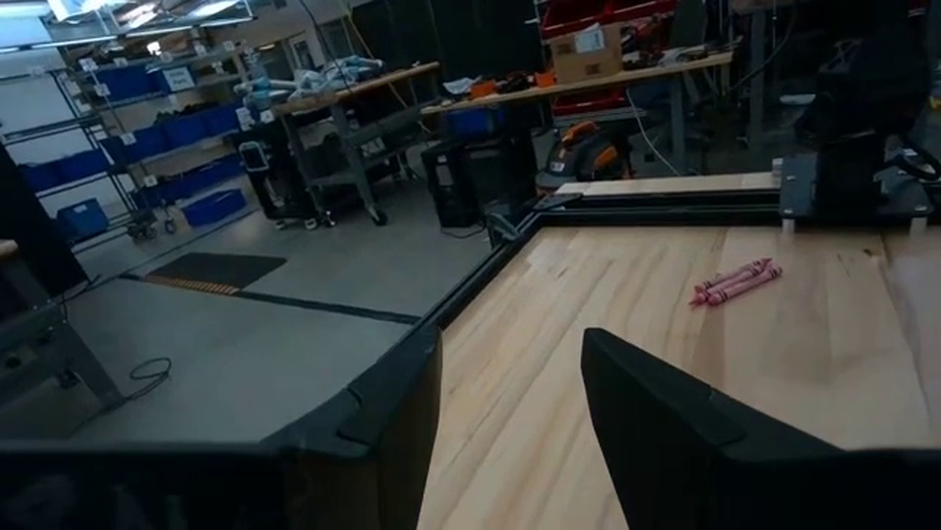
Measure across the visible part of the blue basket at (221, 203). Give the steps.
Physical span ≈ 56.0 cm
Edge pixels: (187, 221), (242, 193)
Apparent span = √((242 - 187)² + (221 - 193)²) = 62 px
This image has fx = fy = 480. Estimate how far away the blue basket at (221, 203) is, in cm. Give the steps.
Depth = focal length × physical span / apparent span = 480 × 56.0 / 62 = 433.5 cm
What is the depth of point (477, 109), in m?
3.242
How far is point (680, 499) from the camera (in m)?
0.068
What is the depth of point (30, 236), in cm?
299.8
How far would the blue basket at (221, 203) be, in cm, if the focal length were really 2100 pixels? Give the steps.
Depth = focal length × physical span / apparent span = 2100 × 56.0 / 62 = 1896.8 cm
